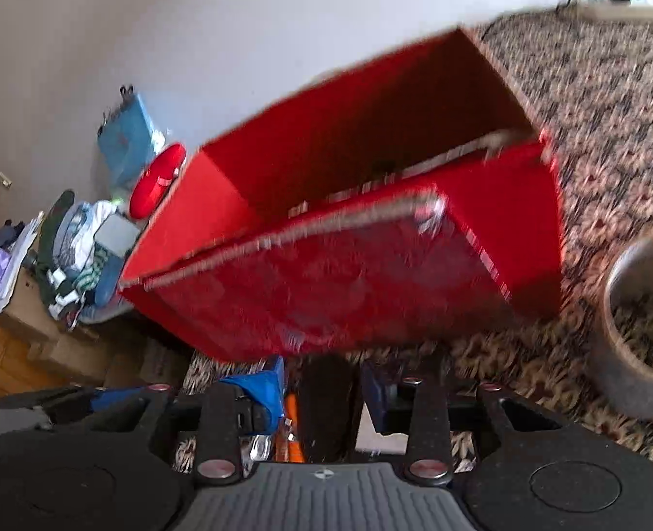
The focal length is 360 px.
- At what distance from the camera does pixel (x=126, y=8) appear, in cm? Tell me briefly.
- Around 55.3 cm.
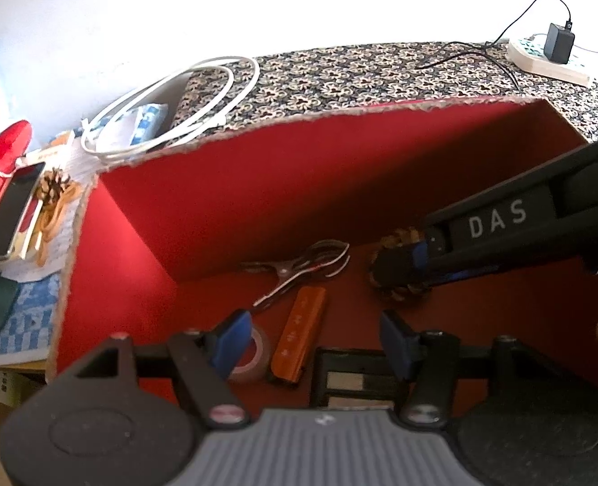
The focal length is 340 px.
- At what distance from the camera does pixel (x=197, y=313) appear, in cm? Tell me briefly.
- Around 23.8 cm.
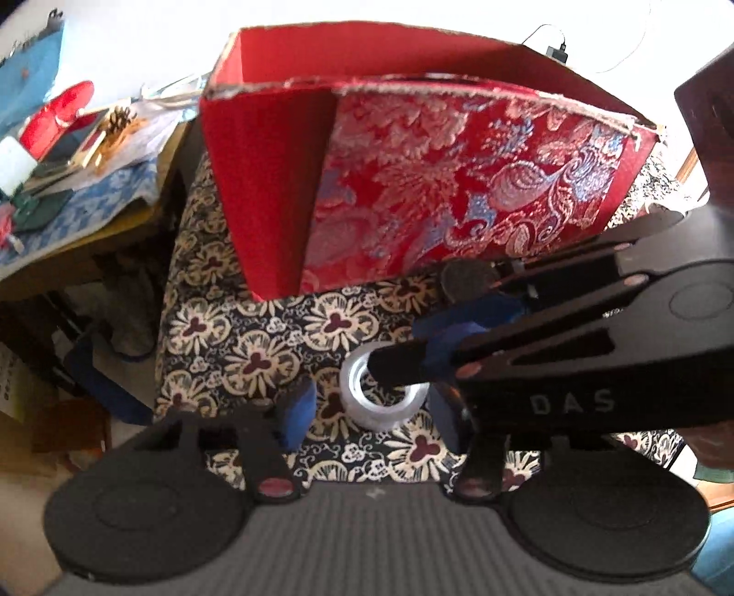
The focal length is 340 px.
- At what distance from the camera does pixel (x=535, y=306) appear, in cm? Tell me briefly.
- Around 12.9 cm.
